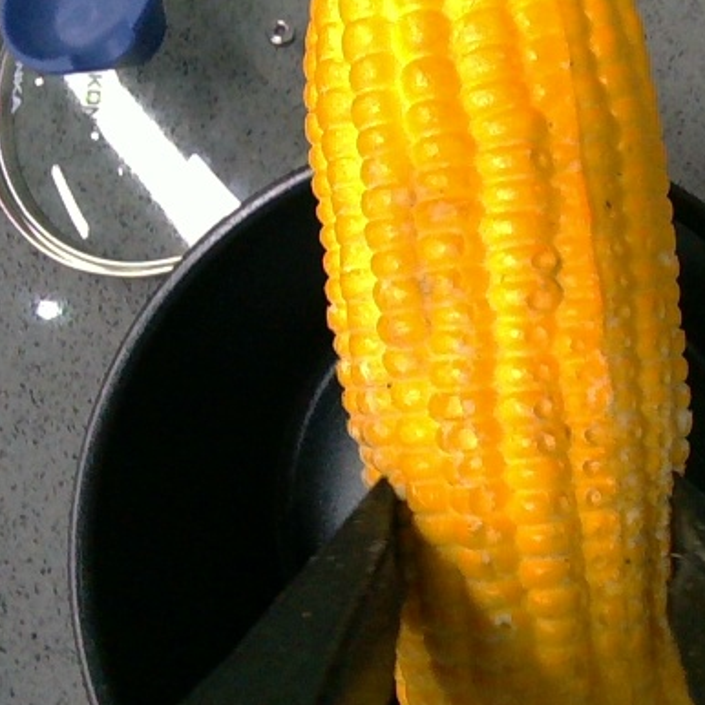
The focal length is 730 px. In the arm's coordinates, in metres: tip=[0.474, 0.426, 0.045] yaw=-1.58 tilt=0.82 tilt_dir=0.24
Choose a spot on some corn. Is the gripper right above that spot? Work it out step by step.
Corn: at (483, 125)
Going straight down, the gripper lands at: (510, 489)
Offset right in the picture ≈ 0.001 m
Offset up in the picture ≈ 0.042 m
Picture right, in the arm's axes = (cos(yaw), sin(yaw)) = (cos(-1.58), sin(-1.58)) = (-0.009, -1.000)
Picture up, in the arm's axes = (-sin(yaw), cos(yaw)) = (1.000, -0.009)
Move = offset right · picture right + offset up · picture up = 0.001 · (-0.009, -1.000) + 0.042 · (1.000, -0.009) = (0.042, -0.001) m
Target = tip + move = (0.474, 0.426) + (0.042, -0.001) = (0.516, 0.425) m
Distance to move = √(0.042² + (-0.001)²) = 0.042 m
Lined up (within 0.02 m)? 0.042 ≥ 0.02, so no
